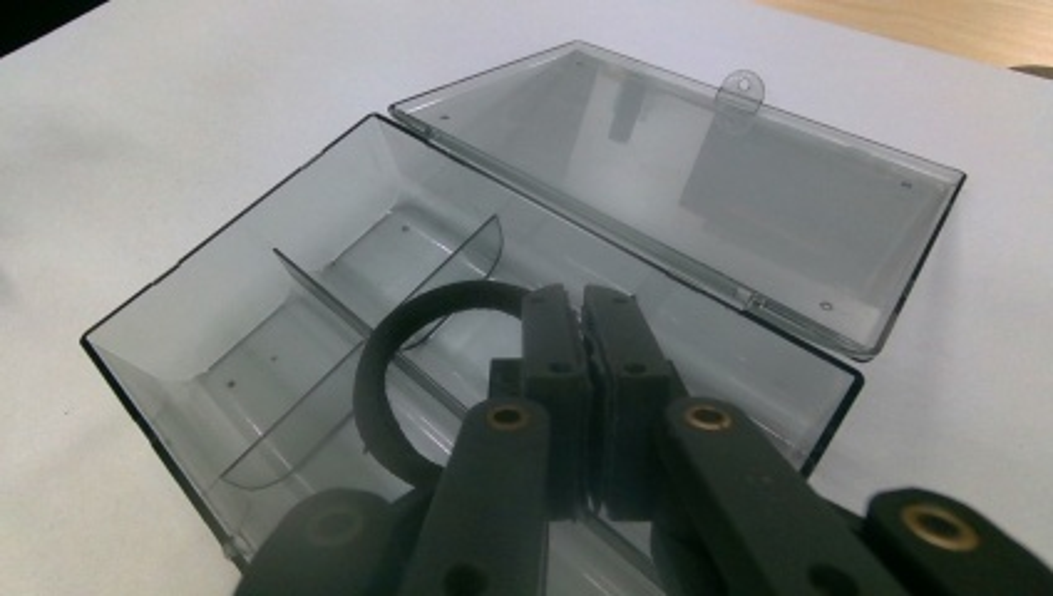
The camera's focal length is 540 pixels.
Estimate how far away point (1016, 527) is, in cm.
14.0
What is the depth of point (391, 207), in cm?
23.2
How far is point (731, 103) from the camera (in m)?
0.237
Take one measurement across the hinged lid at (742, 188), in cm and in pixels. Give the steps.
Actual size ≈ 20.3 cm
Edges: (497, 70), (915, 271)
Size in pixels = √((915 - 497)² + (271 - 70)²) = 464 px
